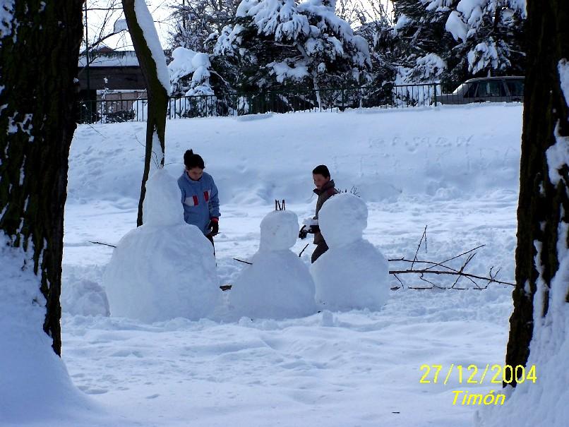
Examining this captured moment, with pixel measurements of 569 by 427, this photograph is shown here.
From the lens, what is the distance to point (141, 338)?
10320mm

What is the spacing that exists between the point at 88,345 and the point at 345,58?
144 ft

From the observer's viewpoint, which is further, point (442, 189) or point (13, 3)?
point (442, 189)

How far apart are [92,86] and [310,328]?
5546cm

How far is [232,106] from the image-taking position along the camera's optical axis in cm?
5119

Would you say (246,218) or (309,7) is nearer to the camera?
(246,218)

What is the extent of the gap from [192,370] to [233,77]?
151 feet

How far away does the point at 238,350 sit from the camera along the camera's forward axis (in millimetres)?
9672

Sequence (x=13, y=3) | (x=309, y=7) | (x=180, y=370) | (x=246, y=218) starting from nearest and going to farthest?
(x=13, y=3), (x=180, y=370), (x=246, y=218), (x=309, y=7)

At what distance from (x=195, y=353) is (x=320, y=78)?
44755mm

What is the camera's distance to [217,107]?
5103 centimetres

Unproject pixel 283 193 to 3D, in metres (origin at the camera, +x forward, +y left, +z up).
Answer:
(34.41, 0.02, 0.45)

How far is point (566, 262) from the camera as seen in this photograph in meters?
4.88

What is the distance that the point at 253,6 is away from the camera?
52.4 m

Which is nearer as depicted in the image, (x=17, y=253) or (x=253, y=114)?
(x=17, y=253)

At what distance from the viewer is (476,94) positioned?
46406mm

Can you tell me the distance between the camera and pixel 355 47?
5287 centimetres

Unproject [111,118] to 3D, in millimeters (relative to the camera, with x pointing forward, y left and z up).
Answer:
(50469, 5740, 3157)

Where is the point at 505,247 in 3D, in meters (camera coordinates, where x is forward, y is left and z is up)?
(17.84, -2.58, -0.40)

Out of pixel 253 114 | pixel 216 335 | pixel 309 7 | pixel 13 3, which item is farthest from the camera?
pixel 309 7

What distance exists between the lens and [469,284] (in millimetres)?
14797

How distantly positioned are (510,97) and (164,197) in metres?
35.1

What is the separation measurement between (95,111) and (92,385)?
42.6m
